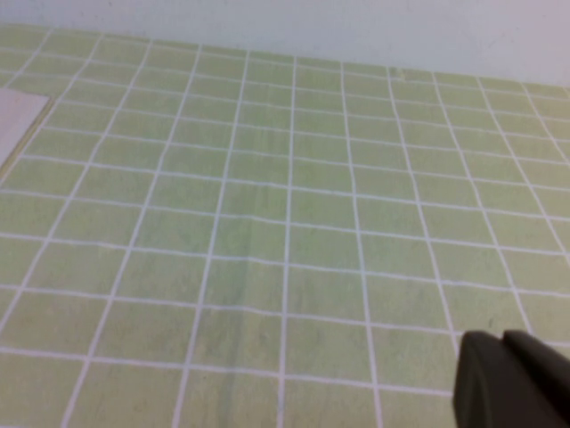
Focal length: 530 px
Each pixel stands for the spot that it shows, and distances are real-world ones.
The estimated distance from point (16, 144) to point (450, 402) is 30 cm.
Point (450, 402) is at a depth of 26 cm.
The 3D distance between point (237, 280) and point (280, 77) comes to 23 cm.
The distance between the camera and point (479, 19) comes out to 48 cm.
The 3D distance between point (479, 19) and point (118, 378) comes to 42 cm.
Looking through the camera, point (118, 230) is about 30 cm away.
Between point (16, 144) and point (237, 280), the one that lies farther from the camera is point (16, 144).
